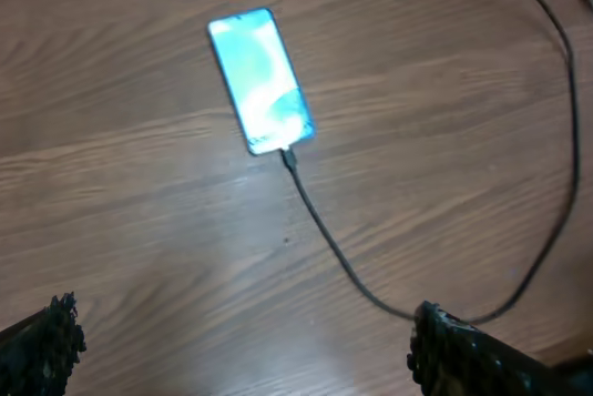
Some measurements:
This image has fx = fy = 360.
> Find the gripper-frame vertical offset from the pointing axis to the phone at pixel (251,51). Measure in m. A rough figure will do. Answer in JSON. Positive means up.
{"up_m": 0.04}
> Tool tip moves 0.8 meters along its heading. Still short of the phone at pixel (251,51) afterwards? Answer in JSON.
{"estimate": false}
